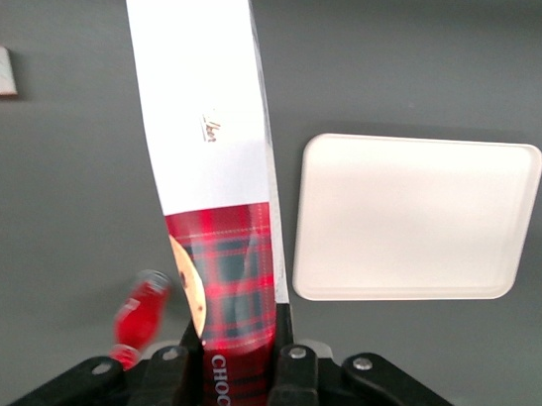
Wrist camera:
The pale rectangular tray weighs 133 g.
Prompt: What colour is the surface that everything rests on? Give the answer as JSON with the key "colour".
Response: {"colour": "grey"}

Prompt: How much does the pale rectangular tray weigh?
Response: 133 g

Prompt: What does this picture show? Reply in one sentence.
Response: A robot gripper's black jaws are at a tall white and red plaid package on a grey surface, with a pale rectangular tray and a small red object nearby.

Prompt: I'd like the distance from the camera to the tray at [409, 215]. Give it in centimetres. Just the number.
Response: 61.0

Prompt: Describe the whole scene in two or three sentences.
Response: The view looks down on a plain grey surface, with a black gripper at the bottom edge and a long white and red plaid package standing out in the middle. An empty-looking pale tray with rounded corners lies to the right. A blurry red bottle-like object is at the lower left, and a small pale item is partly visible at the left edge.

